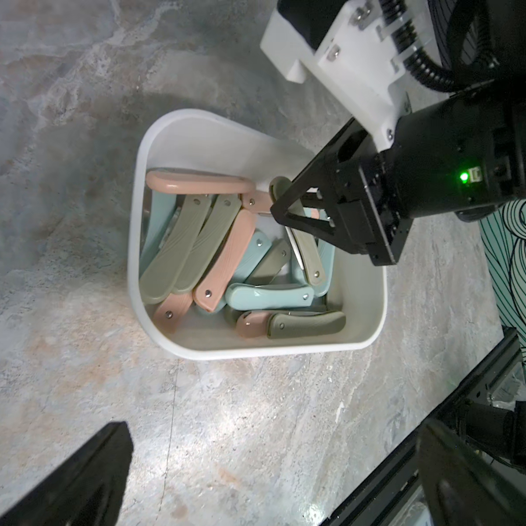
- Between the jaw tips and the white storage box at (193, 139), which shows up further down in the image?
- the jaw tips
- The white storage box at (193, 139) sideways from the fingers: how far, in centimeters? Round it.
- left 6 centimeters
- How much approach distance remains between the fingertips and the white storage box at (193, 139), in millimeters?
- about 184 millimeters
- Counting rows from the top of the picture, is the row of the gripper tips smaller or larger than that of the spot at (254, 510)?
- smaller
